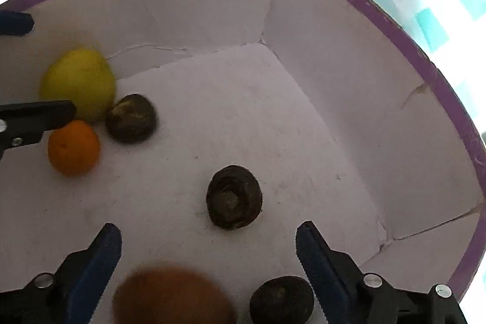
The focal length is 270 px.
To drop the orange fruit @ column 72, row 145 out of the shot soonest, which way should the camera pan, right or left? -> right
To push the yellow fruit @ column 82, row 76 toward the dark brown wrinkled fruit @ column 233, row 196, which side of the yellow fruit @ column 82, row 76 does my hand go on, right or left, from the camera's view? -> left
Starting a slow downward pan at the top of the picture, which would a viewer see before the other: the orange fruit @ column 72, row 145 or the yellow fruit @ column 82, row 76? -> the yellow fruit
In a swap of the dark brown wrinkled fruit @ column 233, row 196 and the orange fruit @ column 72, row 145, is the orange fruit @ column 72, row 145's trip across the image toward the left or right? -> right
